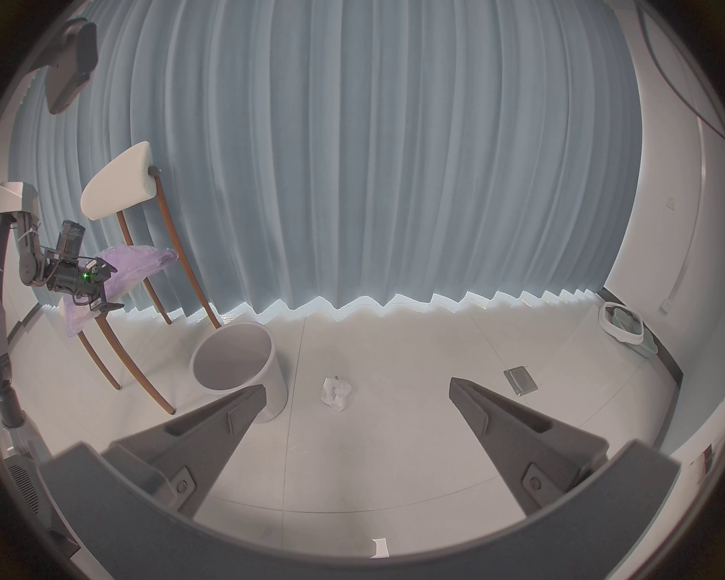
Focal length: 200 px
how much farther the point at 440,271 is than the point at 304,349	0.118 metres
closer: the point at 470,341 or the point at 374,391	the point at 374,391
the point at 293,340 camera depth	0.759 metres
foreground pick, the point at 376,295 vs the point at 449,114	the point at 449,114
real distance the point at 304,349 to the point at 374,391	0.305 metres
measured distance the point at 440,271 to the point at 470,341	0.320 metres
